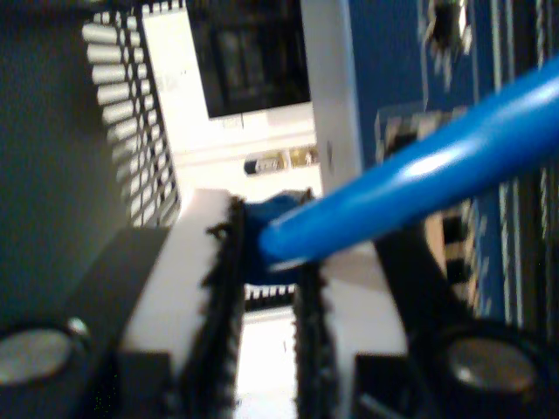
nearer item, the spot at pixel (482, 295) vs the spot at pixel (419, 280) - the spot at pixel (419, 280)
Euclidean the spot at pixel (419, 280)–the spot at pixel (442, 239) - 11.6 centimeters
est. distance the spot at pixel (46, 71) to the spot at pixel (482, 295) - 28.1 centimeters
